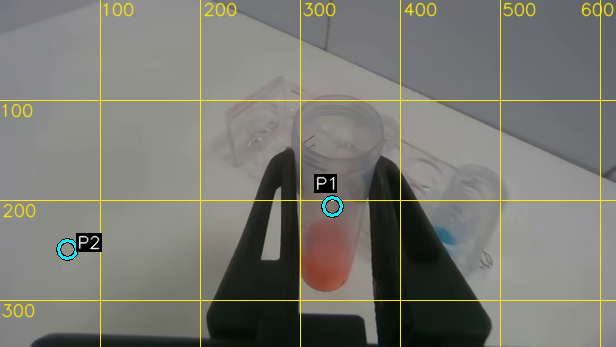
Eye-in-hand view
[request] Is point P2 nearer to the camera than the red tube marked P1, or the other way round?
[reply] The red tube marked P1
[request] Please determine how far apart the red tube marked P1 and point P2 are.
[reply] Approximately 10.7 in
